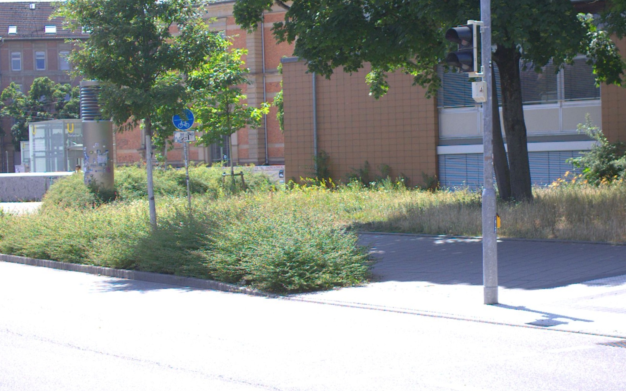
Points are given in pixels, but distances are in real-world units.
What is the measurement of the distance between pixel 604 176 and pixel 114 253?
715 inches

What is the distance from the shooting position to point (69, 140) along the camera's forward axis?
244ft

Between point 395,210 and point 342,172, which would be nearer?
point 395,210

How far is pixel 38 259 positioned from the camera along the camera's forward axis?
979 inches

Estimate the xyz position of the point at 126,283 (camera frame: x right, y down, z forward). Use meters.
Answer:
(-2.84, 1.33, 20.03)

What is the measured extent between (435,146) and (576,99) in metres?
5.12

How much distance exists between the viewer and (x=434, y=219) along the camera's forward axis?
2688 centimetres

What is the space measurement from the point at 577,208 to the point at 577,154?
13369 mm

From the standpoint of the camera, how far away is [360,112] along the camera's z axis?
4361cm

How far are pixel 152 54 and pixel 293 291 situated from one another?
236 inches

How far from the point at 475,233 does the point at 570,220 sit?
1.76 m

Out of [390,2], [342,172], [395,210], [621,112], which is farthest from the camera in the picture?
[342,172]

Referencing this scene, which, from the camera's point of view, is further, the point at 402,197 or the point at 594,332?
the point at 402,197

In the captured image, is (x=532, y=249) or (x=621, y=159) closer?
(x=532, y=249)

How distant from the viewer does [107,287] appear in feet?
63.3

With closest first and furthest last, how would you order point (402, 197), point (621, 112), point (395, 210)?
point (395, 210), point (402, 197), point (621, 112)

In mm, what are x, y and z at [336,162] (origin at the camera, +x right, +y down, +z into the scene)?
(786, -1107, 44361)

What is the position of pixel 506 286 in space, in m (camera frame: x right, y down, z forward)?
(2.20, 1.02, 14.91)

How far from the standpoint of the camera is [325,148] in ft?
147

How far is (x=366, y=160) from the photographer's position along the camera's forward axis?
43637 millimetres

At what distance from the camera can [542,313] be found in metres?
14.2

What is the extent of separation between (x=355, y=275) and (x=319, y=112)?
1080 inches

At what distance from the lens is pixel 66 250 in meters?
23.9
